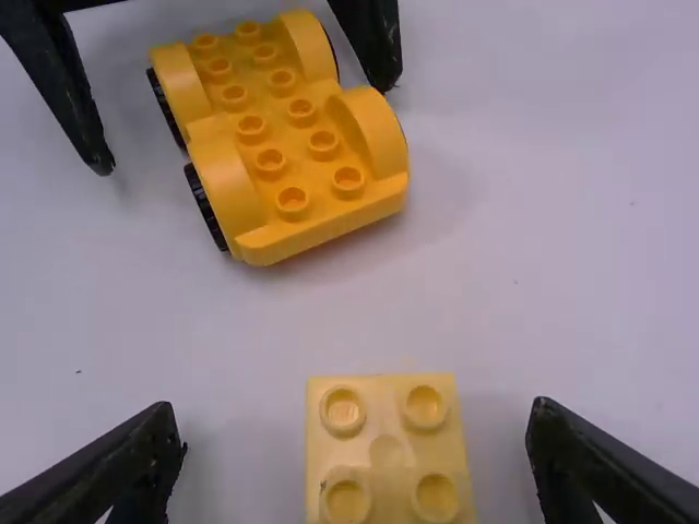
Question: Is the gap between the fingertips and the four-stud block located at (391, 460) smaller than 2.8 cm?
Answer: Yes.

